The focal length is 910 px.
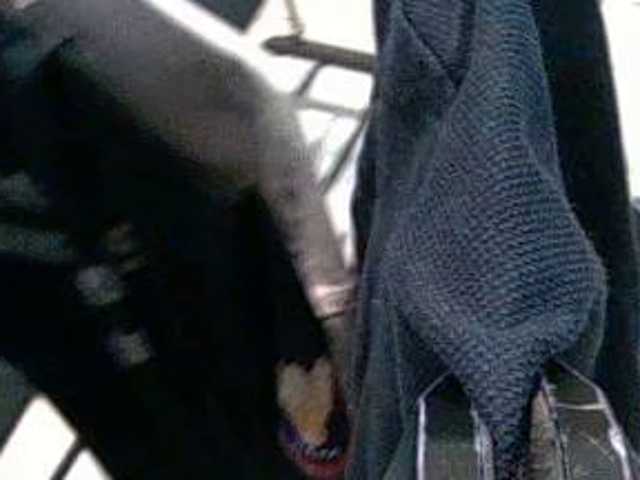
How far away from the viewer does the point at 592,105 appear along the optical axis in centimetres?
14.2

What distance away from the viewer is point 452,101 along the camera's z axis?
128 mm

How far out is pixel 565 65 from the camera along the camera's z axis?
0.461 feet

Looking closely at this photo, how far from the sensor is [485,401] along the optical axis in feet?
0.290

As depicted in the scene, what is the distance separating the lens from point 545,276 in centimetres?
10.0

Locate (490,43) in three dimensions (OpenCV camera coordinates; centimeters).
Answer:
(2.3, -2.7, 12.2)

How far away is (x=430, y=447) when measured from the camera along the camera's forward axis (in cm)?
8.2

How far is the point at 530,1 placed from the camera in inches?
5.45

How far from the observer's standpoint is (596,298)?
0.338ft

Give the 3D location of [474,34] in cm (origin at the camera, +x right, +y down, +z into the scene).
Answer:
(2.2, -2.9, 12.8)

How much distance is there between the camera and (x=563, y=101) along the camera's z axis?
0.460 feet
